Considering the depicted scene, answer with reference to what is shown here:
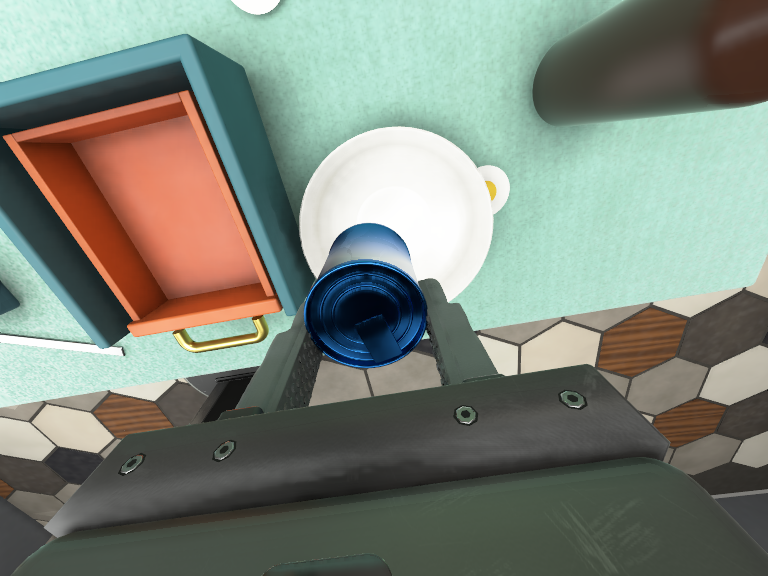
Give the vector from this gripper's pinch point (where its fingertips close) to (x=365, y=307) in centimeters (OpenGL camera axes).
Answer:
(-0.2, 0.1, 3.0)

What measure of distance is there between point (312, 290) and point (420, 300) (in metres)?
0.046

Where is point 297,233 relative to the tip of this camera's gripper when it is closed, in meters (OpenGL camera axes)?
(-0.084, 0.066, -0.141)

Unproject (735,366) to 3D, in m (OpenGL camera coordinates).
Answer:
(1.775, -0.396, -1.416)

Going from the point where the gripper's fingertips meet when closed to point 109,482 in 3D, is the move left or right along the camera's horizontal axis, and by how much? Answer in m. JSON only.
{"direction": "left", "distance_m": 0.049}

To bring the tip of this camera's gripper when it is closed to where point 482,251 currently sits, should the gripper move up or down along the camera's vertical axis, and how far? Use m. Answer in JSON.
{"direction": "up", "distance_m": 0.045}

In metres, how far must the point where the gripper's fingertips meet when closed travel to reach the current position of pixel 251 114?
0.204

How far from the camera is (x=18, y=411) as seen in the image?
1516mm

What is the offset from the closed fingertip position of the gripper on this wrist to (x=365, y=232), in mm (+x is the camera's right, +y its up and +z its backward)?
(-4, 40, -1)

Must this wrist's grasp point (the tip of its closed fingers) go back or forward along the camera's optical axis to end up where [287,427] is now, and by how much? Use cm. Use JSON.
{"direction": "back", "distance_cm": 9.1}

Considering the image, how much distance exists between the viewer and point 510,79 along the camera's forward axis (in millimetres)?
250

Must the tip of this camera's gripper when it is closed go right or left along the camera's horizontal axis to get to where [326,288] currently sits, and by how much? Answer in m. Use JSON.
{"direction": "left", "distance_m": 0.018}

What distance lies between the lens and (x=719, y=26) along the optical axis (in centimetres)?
11.4

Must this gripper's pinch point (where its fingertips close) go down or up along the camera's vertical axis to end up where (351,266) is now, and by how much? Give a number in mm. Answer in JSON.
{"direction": "up", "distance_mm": 18}

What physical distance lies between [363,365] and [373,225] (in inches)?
3.26

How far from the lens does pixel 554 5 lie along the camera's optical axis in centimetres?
22.8

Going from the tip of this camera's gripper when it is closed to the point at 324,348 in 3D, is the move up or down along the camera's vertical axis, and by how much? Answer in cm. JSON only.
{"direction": "down", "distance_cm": 1.8}

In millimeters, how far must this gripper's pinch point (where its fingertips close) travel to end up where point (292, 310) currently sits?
129

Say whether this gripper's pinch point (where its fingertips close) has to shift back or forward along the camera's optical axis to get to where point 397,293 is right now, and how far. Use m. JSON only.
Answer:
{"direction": "back", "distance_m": 0.033}

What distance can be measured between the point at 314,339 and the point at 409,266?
0.180ft
